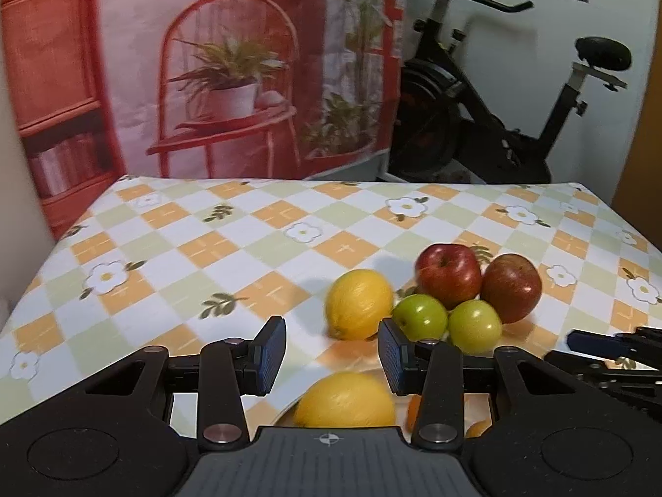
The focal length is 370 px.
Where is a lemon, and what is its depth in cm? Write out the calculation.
Position in the image: (360, 297)
Edge pixels: (359, 269), (359, 339)
Size in the image = 339 - 269 = 70 px
Actual size ~ 5.7 cm
Depth = focal length * actual size / size in the image = 370 * 5.7 / 70 = 30.1 cm
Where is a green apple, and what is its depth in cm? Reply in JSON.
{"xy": [474, 324], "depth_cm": 27.3}
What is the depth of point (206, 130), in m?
0.848
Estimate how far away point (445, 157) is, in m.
1.408
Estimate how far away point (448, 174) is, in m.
1.515
